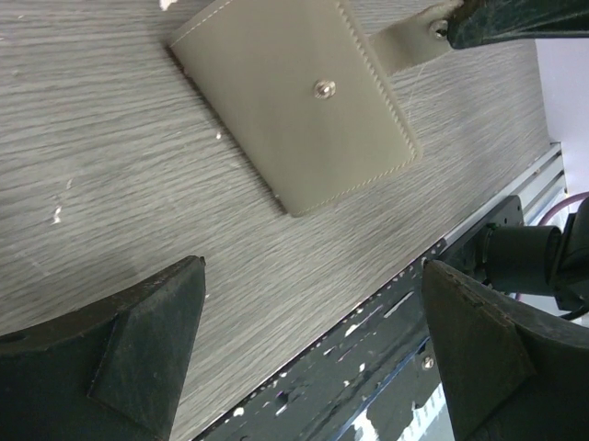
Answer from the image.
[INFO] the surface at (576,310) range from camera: 30.0 cm
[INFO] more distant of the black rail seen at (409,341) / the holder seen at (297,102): the black rail
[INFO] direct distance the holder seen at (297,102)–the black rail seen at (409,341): 20.3 cm
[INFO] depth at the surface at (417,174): 31.0 cm
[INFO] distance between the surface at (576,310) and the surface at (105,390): 34.3 cm
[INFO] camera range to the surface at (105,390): 8.3 cm
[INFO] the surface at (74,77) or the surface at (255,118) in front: the surface at (74,77)
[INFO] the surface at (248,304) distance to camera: 20.5 cm
